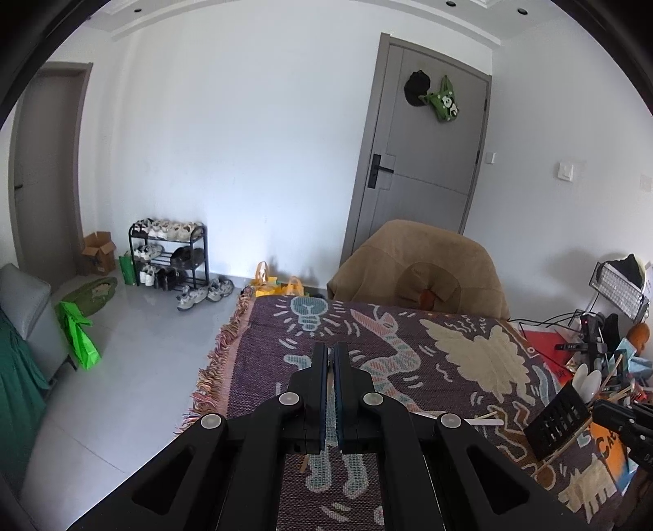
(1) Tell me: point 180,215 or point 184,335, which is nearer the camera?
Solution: Point 184,335
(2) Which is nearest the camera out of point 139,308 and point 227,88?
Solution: Point 227,88
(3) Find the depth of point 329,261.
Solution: 5.9 ft
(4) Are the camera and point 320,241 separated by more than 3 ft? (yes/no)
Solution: Yes
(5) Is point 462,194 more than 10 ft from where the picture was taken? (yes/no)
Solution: No
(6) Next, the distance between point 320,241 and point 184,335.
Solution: 3.6 ft
